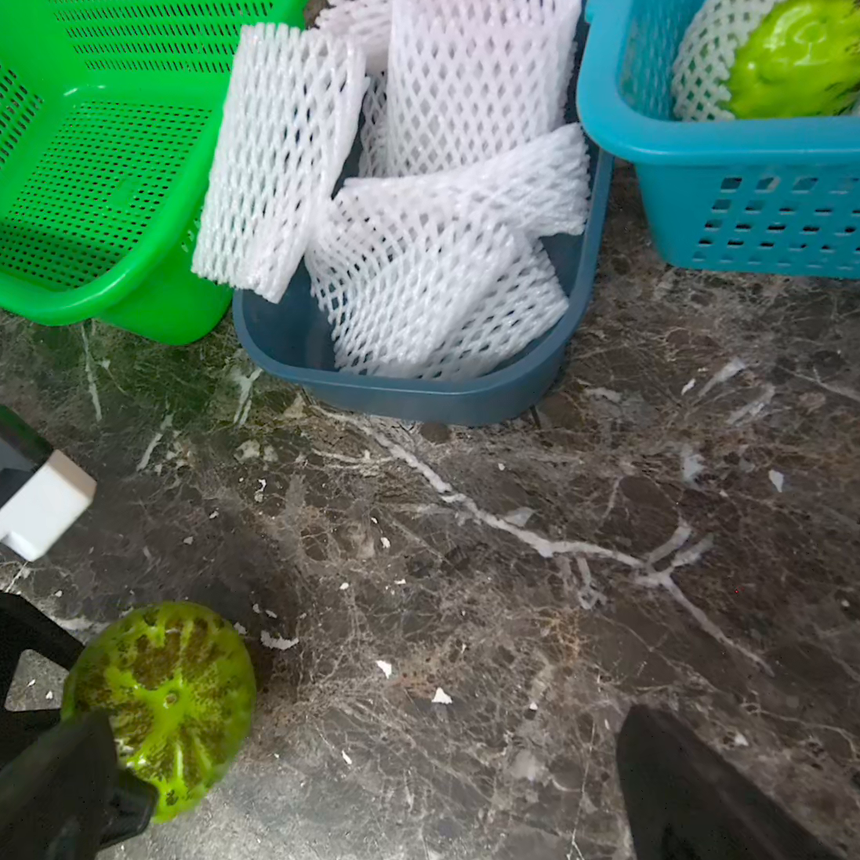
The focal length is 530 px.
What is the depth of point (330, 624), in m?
0.261
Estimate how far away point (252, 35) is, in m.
0.221
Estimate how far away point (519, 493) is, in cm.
25.2
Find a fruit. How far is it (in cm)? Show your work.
Pixel: (174, 694)
Opposite edges: (107, 627), (230, 764)
Span in pixels = √((230 - 107)² + (764 - 627)²) = 184 px
True span ≈ 7.2 cm
Distance = focal length × true span / span in pixels = 530 × 7.2 / 184 = 20.7 cm
